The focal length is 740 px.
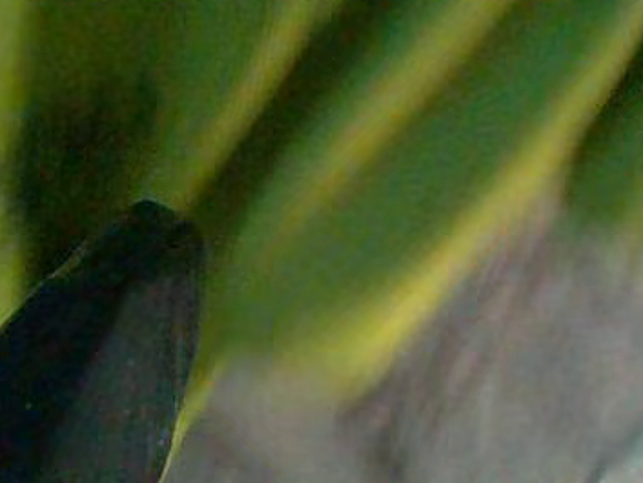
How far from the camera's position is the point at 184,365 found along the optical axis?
99mm

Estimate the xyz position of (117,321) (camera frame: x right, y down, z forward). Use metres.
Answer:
(-0.019, 0.007, 0.072)

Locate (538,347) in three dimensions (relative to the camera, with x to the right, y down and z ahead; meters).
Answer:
(0.301, 0.146, 1.006)

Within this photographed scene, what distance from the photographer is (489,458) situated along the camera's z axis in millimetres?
908

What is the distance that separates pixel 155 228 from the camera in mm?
89

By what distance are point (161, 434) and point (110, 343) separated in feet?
0.07

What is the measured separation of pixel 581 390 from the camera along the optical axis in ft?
3.28

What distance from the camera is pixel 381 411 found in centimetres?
89.3

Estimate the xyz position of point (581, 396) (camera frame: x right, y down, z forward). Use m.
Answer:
(0.358, 0.213, 0.993)

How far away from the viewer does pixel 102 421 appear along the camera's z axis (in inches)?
2.76

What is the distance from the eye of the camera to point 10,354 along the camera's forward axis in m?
0.07

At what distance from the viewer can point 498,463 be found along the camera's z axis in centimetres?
90.9

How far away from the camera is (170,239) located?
8.8 centimetres
